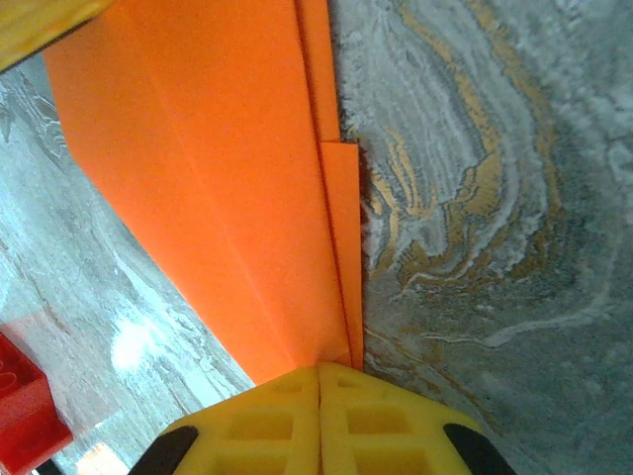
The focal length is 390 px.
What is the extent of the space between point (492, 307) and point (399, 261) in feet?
0.058

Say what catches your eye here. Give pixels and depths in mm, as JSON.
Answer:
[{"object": "orange layers", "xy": [219, 168], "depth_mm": 81}]

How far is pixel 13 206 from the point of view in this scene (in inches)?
6.63

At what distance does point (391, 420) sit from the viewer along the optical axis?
7.1cm

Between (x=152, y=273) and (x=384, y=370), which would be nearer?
(x=384, y=370)

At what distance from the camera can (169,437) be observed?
0.060 m

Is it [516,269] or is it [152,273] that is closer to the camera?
[516,269]

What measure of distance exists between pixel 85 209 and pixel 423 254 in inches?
4.69

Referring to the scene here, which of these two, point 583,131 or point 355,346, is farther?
point 355,346

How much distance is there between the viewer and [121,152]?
0.102 meters

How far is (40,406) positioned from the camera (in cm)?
22.7

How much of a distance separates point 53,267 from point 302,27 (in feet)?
0.517

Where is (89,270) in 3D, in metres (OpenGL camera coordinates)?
(-0.087, -0.013, -0.147)

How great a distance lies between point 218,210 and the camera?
0.282ft

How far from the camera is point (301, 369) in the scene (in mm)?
86

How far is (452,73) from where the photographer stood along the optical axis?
0.189 ft

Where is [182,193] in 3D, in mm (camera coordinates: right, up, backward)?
(-33, 11, -93)

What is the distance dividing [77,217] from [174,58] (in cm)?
9.0
